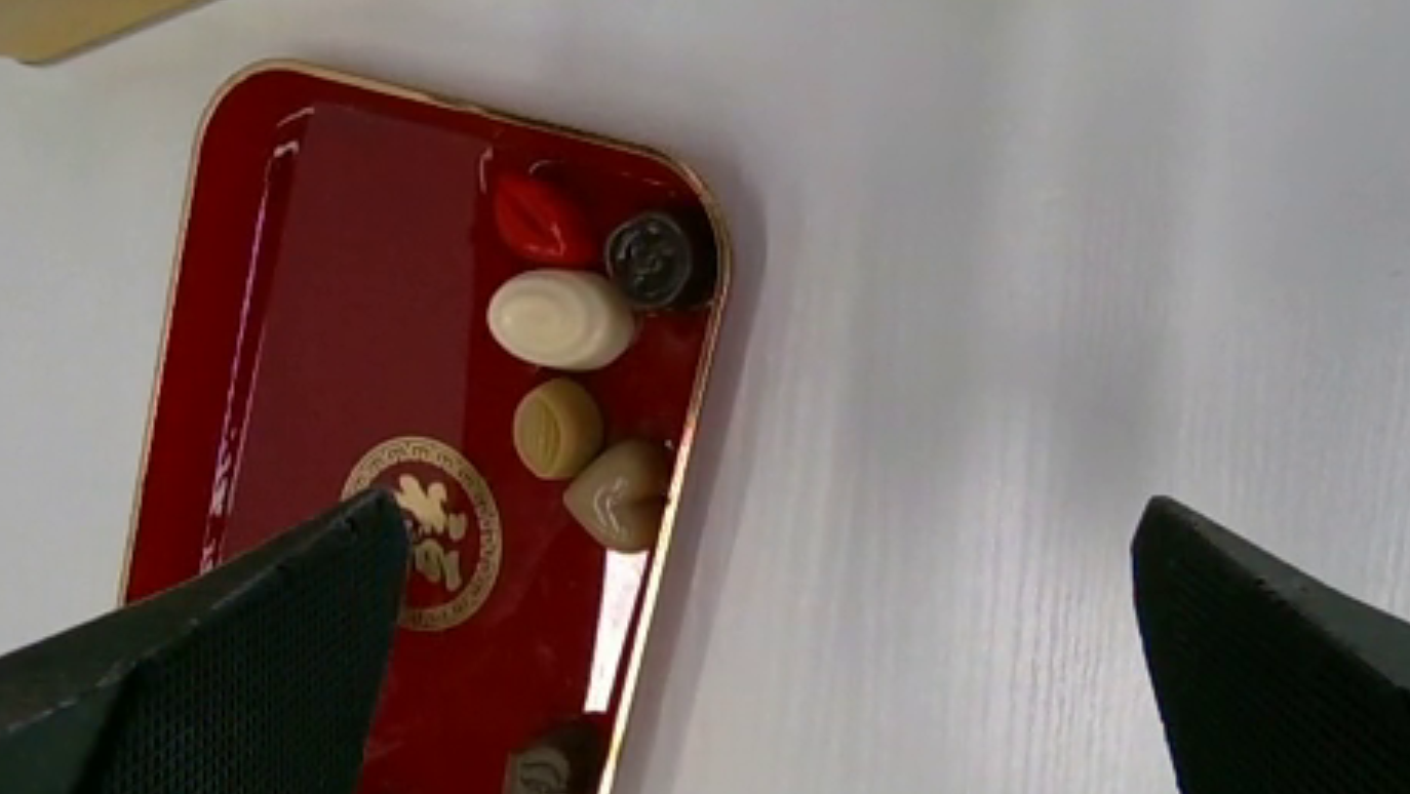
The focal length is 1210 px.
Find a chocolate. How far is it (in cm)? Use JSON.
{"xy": [663, 256], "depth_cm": 29.4}
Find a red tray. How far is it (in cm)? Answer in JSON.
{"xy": [334, 364], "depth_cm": 34.6}
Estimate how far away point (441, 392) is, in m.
0.334
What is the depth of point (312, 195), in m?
0.345
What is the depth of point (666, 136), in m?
0.309
